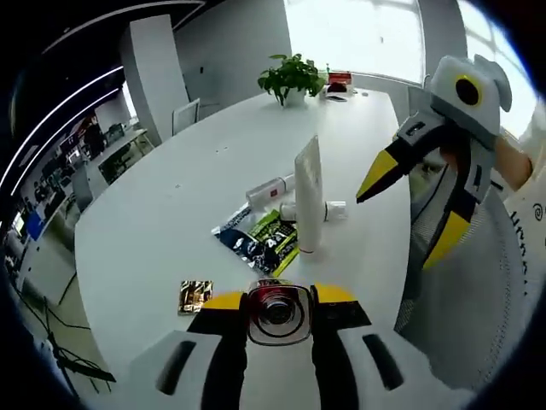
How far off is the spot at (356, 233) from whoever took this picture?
approx. 0.295 metres

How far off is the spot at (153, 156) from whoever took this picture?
approx. 0.753 metres

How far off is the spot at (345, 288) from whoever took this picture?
approx. 0.230 metres

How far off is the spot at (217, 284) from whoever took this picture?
approx. 0.259 metres

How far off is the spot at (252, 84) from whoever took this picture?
approx. 2.378 metres

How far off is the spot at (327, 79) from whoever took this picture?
approx. 1.330 metres

